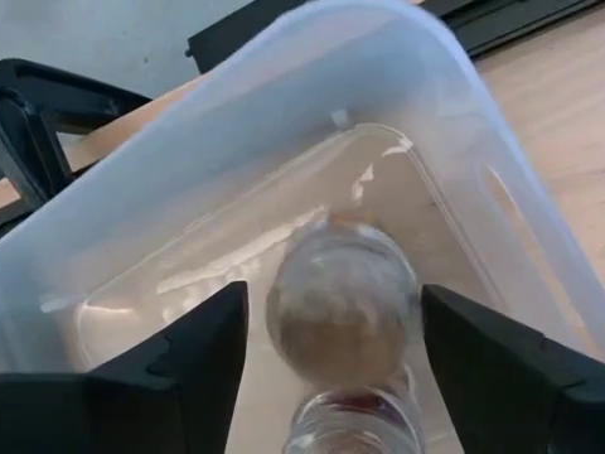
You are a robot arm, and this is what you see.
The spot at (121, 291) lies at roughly 7.2 in from the camera.
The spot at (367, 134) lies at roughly 5.9 in from the camera.
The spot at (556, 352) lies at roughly 2.7 in from the camera.
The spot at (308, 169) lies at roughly 6.2 in from the camera.
